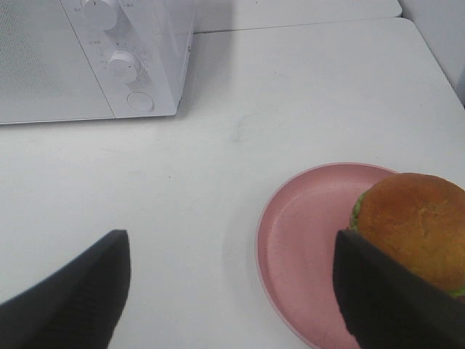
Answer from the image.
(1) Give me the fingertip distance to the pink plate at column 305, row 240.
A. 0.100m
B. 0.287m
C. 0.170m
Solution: B.
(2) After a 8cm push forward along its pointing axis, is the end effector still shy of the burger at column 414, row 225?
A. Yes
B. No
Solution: A.
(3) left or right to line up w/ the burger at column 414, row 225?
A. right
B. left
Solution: A.
